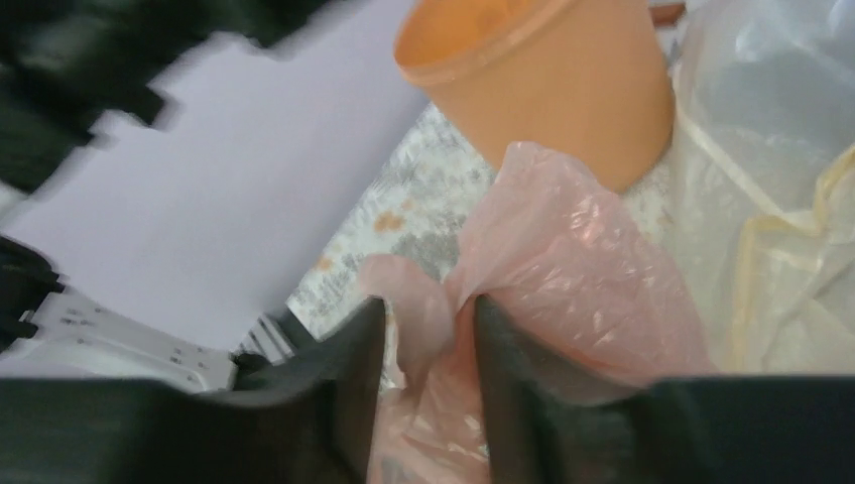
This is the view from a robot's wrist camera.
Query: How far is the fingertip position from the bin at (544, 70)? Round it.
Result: About 28 cm.
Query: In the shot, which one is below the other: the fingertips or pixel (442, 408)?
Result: Pixel (442, 408).
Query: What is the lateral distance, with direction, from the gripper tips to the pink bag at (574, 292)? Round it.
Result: Right by 5 cm.
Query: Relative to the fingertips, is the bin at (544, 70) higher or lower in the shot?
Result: Higher.
